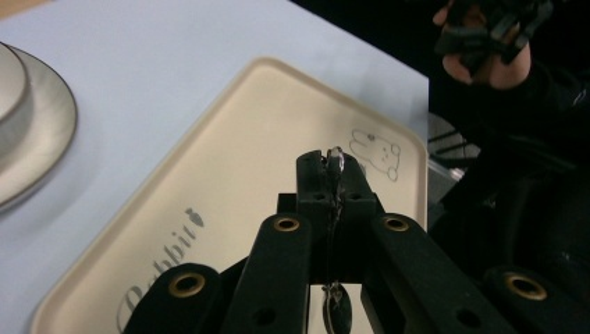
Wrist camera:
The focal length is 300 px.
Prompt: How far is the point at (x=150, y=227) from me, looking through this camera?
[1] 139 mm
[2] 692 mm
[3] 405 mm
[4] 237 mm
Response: 4

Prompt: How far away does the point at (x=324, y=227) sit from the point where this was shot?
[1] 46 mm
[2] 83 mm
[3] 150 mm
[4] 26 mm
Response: 2

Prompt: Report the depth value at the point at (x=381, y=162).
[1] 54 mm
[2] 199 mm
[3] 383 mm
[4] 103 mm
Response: 3

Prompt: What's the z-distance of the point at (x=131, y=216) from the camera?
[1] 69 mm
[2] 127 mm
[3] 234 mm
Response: 3

